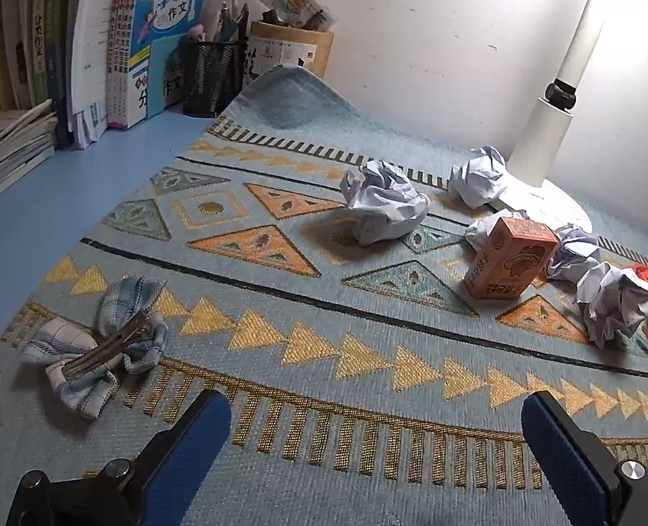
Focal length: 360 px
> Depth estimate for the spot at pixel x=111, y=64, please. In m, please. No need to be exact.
Close to 0.29 m.
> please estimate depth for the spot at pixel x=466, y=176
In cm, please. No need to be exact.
28 cm.
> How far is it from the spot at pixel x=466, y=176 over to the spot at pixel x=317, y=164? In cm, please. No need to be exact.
It's about 13 cm.
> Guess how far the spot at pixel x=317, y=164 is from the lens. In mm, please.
Approximately 324 mm.
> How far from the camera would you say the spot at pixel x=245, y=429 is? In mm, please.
Around 132 mm.
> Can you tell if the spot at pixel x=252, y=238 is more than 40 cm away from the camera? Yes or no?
No
